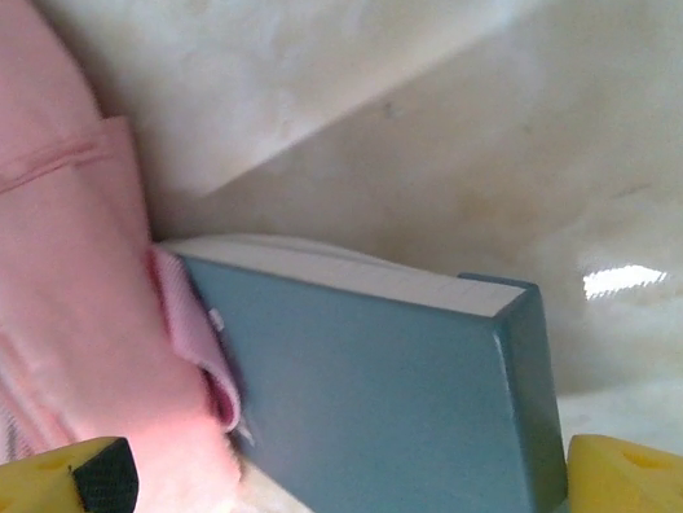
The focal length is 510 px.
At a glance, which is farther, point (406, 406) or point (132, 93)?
point (132, 93)

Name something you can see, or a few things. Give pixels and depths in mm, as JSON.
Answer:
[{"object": "teal book", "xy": [382, 394], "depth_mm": 108}]

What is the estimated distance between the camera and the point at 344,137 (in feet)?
0.464

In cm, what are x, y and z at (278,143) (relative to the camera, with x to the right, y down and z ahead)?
(-1.9, -3.4, 15.0)

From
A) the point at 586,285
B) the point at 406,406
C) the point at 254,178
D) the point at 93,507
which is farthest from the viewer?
the point at 254,178

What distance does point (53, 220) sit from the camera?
0.142 m

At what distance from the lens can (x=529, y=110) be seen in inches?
4.70

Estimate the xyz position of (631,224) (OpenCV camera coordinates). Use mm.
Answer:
(70, -8, 121)

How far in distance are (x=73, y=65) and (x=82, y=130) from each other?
2.4cm

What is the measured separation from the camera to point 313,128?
0.472ft

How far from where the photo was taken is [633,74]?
0.108 meters

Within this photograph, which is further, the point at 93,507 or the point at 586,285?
the point at 586,285

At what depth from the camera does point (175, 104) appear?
6.27 inches

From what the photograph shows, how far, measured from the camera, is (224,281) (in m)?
0.144

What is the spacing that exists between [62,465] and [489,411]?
0.230 ft

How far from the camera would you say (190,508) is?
193 millimetres

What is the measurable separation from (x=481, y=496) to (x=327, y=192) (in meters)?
0.091

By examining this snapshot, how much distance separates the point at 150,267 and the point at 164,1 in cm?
7.9
